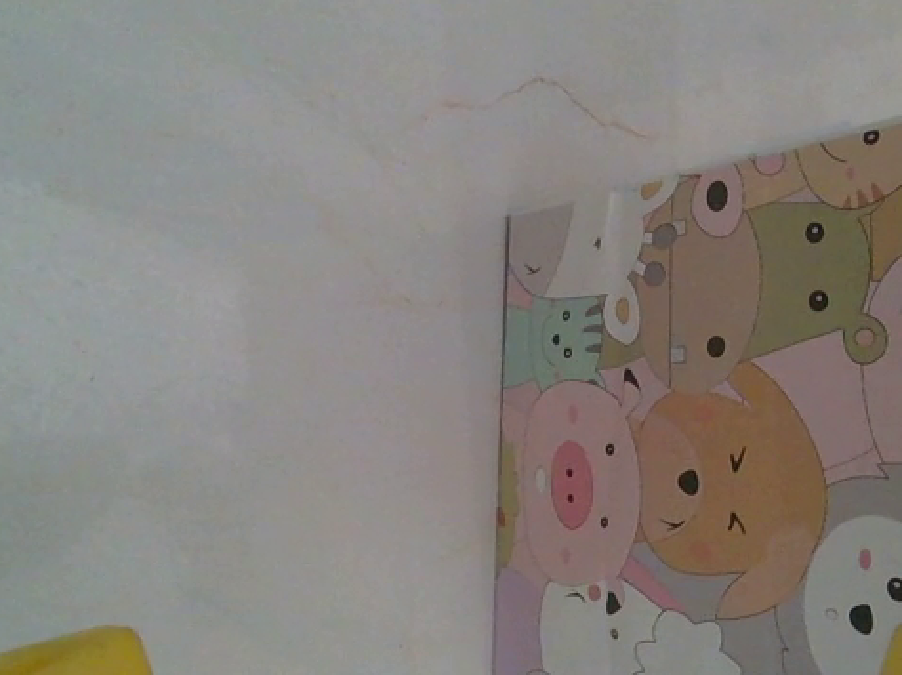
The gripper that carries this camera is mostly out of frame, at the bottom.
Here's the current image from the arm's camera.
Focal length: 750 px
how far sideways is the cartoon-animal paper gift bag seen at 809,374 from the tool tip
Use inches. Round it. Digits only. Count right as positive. 3
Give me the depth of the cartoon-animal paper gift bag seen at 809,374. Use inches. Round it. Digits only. 8
